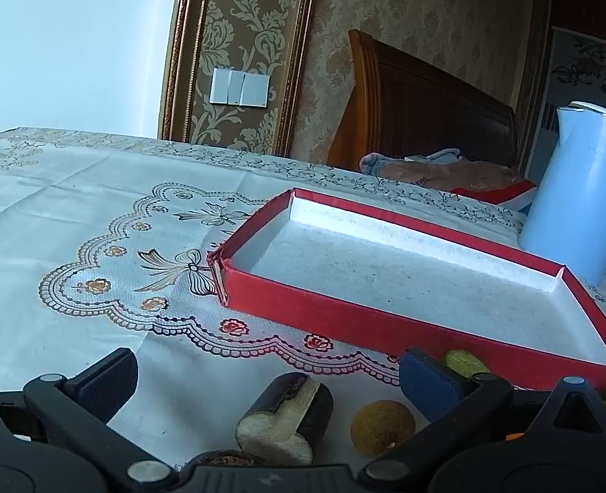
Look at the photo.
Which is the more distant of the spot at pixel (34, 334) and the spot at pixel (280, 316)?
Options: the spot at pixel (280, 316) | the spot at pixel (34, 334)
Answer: the spot at pixel (280, 316)
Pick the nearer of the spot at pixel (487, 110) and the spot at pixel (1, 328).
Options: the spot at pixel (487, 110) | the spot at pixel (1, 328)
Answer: the spot at pixel (1, 328)
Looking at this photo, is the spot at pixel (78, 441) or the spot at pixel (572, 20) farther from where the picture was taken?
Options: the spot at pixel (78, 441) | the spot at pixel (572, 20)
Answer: the spot at pixel (572, 20)
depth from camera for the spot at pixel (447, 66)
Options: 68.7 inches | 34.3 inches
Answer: 68.7 inches
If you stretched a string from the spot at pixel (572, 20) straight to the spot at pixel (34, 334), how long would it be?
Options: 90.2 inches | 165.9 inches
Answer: 165.9 inches
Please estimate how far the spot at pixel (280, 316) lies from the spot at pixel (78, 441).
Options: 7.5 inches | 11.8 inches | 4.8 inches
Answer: 7.5 inches
